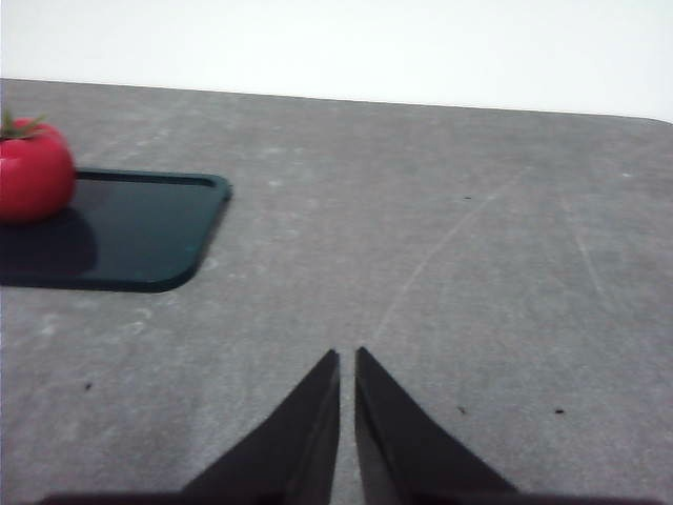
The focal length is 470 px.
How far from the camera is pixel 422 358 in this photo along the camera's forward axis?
28.1 cm

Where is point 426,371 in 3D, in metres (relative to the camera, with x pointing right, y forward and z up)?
(0.047, 0.272, -0.069)

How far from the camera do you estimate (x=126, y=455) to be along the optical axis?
0.22 meters

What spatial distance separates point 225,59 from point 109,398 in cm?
55.3

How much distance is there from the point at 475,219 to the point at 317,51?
15.07 inches

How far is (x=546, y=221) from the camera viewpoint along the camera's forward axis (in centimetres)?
43.2

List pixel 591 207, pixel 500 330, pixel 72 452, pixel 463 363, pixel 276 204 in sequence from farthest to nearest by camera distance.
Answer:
pixel 591 207 → pixel 276 204 → pixel 500 330 → pixel 463 363 → pixel 72 452

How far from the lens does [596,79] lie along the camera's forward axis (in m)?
0.69

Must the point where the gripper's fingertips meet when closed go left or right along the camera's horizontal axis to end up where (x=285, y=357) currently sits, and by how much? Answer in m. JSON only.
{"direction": "left", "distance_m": 0.035}

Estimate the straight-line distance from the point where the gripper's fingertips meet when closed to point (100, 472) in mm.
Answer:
156

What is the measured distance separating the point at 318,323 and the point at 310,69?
48.9cm

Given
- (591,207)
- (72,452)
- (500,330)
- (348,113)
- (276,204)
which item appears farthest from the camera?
(348,113)

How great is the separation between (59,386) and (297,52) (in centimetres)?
55.3

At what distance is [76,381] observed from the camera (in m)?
0.25

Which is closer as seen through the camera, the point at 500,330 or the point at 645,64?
the point at 500,330

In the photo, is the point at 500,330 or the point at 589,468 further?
the point at 500,330

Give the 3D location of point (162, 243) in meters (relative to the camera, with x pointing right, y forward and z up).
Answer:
(-0.136, 0.354, 0.006)

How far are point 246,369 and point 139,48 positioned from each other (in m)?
0.58

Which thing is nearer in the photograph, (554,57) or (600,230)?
(600,230)

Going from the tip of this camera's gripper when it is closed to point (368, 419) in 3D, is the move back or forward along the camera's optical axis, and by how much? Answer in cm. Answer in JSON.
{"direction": "back", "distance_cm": 3.0}

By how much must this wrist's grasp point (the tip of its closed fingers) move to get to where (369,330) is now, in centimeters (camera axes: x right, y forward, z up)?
(1.4, 17.4, -2.1)

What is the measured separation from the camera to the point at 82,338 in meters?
0.28

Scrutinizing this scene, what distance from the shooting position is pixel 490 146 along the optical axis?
57.8cm

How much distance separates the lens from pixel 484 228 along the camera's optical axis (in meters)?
0.41

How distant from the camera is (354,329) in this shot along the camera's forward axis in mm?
297

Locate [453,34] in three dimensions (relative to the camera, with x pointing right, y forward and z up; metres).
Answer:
(0.150, 0.656, 0.299)

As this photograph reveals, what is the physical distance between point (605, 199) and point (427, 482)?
0.48 metres
